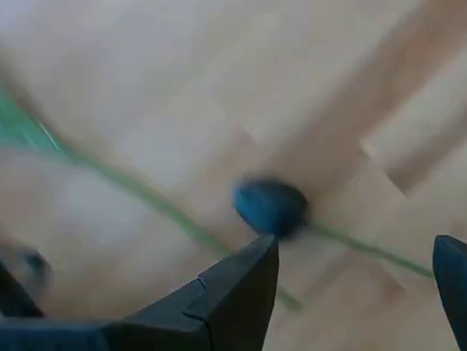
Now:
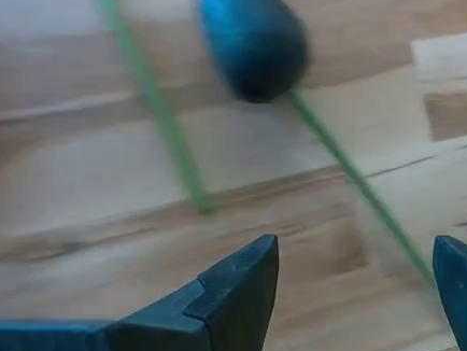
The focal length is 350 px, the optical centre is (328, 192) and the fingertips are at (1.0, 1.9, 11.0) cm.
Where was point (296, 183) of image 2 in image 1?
[341, 267]
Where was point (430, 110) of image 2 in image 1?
[394, 180]
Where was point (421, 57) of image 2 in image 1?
[371, 154]
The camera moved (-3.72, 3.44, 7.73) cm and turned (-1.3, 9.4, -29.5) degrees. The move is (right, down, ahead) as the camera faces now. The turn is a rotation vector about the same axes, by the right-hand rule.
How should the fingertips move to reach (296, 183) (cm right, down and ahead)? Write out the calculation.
Match in image 1: (341, 267)
Lens distortion: small
Corrected for the turn = (341, 267) rotated by (1.3, -9.4, 29.5) degrees = (249, 242)
Disparity in y = 242 - 183 = 59 px
Pixels from centre = 242 - 192 = 50 px
Depth = (focal length * move down - pixels from centre * move ahead) / disparity = (350 * 3.44 - 50 * 7.73) / 59 = (1204 - 386.5) / 59 = 817.5 / 59 = 13.9 cm
Right of the camera = (x - centre x) * depth / focal length = (296 - 328) * 13.9 / 350 = -1.3 cm
Down from the camera = (y - centre y) * depth / focal length = (183 - 192) * 13.9 / 350 = -0.4 cm
Offset = (right, down, depth) - fingertips = (-1.3, -0.4, 13.9) - (1.0, 1.9, 11.0) = (-2.3, -2.3, 2.9) cm
Between the fingers? no
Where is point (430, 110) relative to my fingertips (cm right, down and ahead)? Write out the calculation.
Match in image 1: (394, 180)
Lens distortion: small
Corrected for the turn = (394, 180) rotated by (1.3, -9.4, 29.5) degrees = (338, 192)
Disparity in x = 338 - 430 = -92 px
Pixels from centre = 338 - 328 = 10 px
Depth = (focal length * move right - pixels from centre * move ahead) / disparity = (350 * (-3.72) - 10 * 7.73) / (-92) = (-1302 - 77.3) / (-92) = -1379.3 / (-92) = 15.0 cm
Right of the camera = (x - centre x) * depth / focal length = (430 - 328) * 15.0 / 350 = 4.4 cm
Down from the camera = (y - centre y) * depth / focal length = (110 - 192) * 15.0 / 350 = -3.5 cm
Offset = (right, down, depth) - fingertips = (4.4, -3.5, 15.0) - (1.0, 1.9, 11.0) = (3.4, -5.4, 4.0) cm
Between the fingers? no
